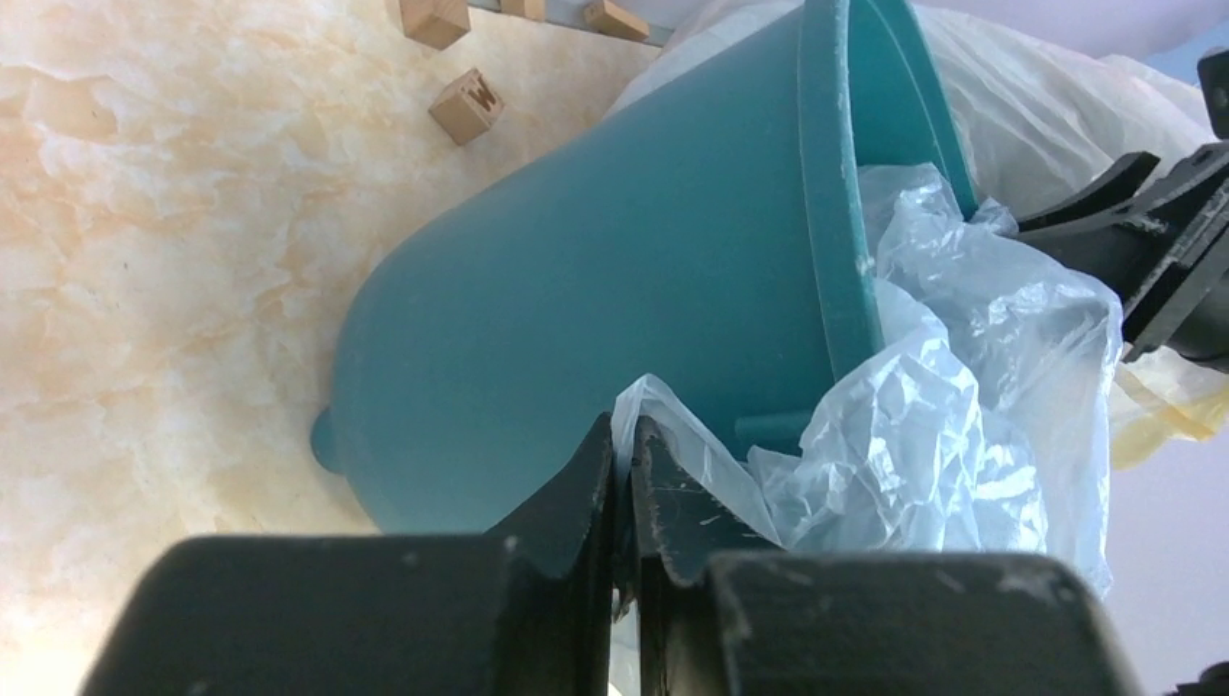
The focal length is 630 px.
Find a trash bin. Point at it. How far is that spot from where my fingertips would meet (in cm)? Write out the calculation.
Where the fingertips would meet: pixel (624, 429), depth ≈ 14.9 cm
Trash bin: pixel (658, 257), depth ≈ 17.6 cm
Ahead = object depth - fingertip depth = 17.6 - 14.9 = 2.7 cm
Right of the fingertips ≈ 0.9 cm
Down from the fingertips ≈ -4.5 cm
Straight-line distance = √(ahead² + right² + down²) = √(2.7² + 0.9² + (-4.5)²) = 5.3 cm
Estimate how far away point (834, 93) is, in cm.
14.9
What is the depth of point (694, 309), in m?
0.167
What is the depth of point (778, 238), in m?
0.157
